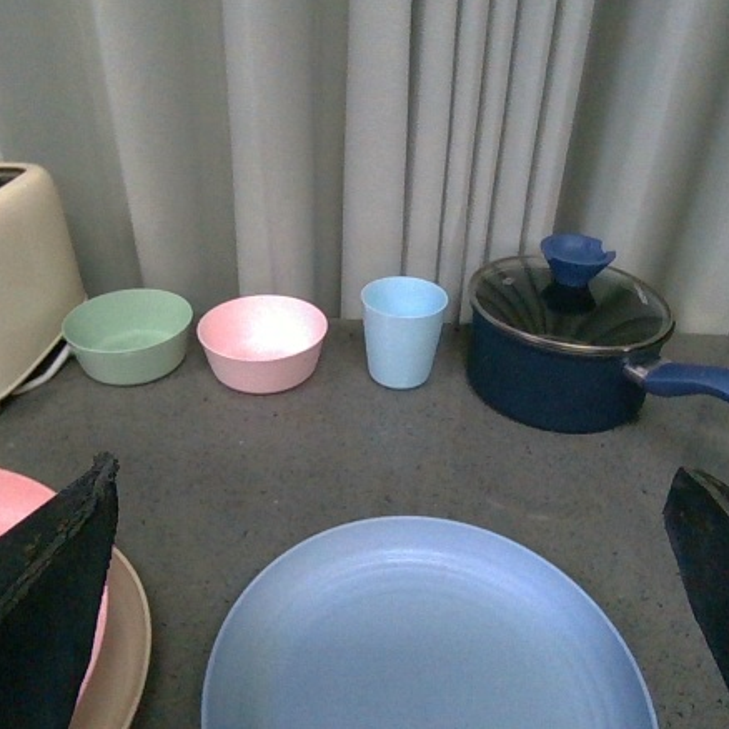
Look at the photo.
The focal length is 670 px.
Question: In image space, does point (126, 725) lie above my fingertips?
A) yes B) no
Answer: B) no

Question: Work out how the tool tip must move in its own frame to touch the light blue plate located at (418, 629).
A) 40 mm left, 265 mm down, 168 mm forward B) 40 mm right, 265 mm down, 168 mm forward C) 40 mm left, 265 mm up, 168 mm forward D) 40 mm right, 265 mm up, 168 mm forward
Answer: B) 40 mm right, 265 mm down, 168 mm forward

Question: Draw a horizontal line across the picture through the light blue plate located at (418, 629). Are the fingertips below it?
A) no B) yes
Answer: A) no

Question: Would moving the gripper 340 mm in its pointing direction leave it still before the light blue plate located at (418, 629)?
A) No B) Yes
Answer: A) No

